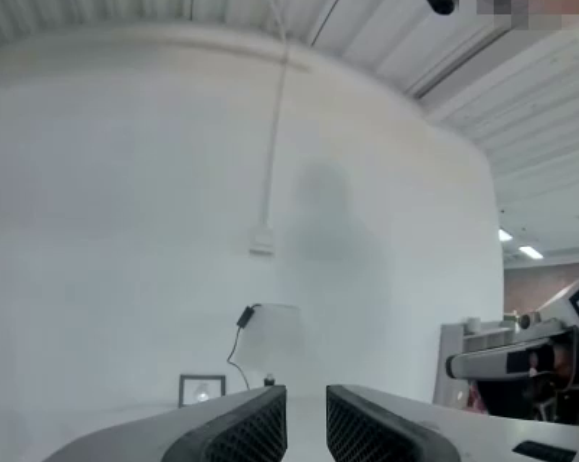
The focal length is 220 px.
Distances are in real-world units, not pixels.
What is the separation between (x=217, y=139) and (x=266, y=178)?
253 millimetres

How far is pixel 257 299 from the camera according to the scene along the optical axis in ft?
2.396

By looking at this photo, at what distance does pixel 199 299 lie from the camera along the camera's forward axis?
2.214 ft

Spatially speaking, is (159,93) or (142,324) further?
(159,93)

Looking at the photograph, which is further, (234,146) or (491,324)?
(491,324)

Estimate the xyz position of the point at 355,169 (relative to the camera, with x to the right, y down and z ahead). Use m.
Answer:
(0.309, -0.297, 1.023)

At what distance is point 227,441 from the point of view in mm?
53

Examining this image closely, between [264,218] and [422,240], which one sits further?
[422,240]

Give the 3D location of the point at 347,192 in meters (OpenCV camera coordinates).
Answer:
(0.254, -0.175, 0.969)

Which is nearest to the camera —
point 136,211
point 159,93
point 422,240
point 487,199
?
point 136,211

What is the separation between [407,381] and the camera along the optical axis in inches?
32.16

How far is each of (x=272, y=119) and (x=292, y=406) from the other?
46.24 inches

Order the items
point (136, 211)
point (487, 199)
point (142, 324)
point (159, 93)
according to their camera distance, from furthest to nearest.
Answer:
point (487, 199) → point (159, 93) → point (136, 211) → point (142, 324)

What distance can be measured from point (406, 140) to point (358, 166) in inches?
19.14

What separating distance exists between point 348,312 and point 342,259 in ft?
0.726

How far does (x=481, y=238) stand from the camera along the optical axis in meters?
1.295

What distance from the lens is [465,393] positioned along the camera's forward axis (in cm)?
91.2

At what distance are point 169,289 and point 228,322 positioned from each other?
0.227 meters

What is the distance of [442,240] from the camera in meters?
1.120

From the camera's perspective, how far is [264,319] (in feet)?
1.796

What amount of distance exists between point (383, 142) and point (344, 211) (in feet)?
1.770

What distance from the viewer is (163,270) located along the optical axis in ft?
2.186

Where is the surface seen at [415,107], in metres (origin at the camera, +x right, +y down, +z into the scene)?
(0.867, -0.918, 1.388)
